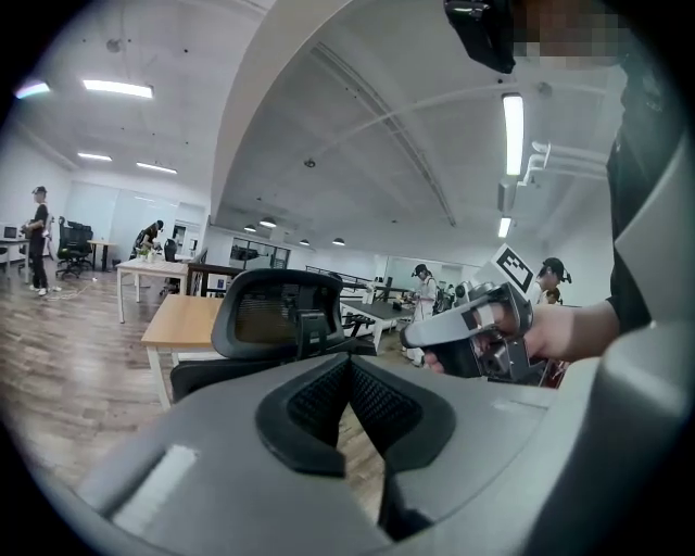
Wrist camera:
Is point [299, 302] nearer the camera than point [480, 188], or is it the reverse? Point [299, 302]
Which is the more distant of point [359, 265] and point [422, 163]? Point [359, 265]
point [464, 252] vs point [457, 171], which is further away Point [464, 252]
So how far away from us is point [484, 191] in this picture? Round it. About 2.7 m
